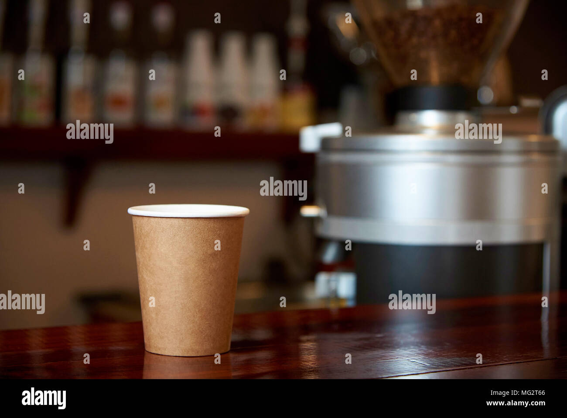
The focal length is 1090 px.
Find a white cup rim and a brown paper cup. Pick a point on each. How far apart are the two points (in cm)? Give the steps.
White cup rim: at (188, 211), depth ≈ 74.9 cm
Brown paper cup: at (187, 274), depth ≈ 68.6 cm
Gap across the image ≈ 4.0 cm
Depth gap = 74.9 − 68.6 = 6.3 cm
Distance = √(gap across the image² + depth gap²) = √(4.0² + 6.3²) = 7.5 cm
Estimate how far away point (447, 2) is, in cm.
104.9
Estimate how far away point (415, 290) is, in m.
0.99
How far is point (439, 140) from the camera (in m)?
0.99
